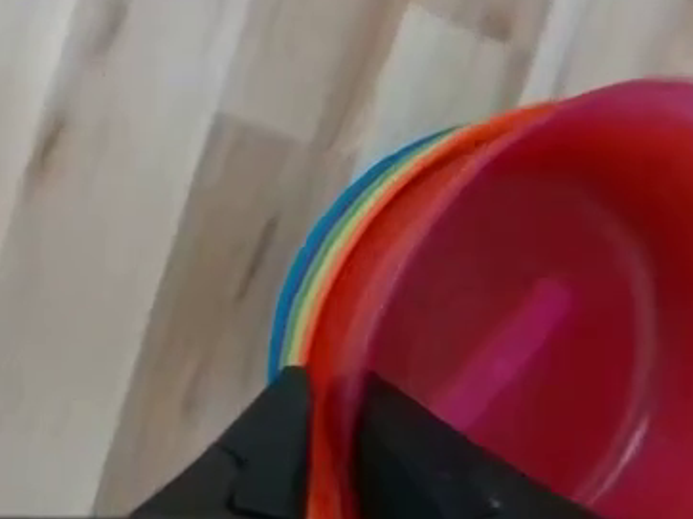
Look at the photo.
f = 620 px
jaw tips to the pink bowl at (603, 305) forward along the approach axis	0.042 m.
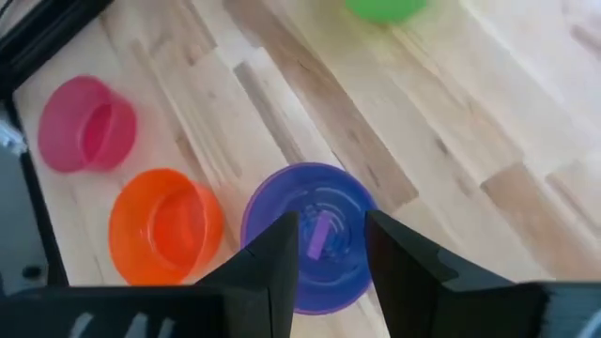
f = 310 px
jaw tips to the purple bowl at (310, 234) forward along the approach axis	0.152 m.
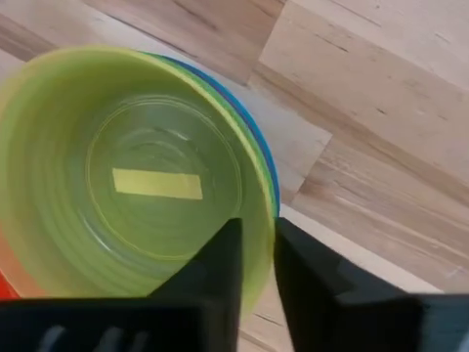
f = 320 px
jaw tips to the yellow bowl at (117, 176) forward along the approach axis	0.050 m.
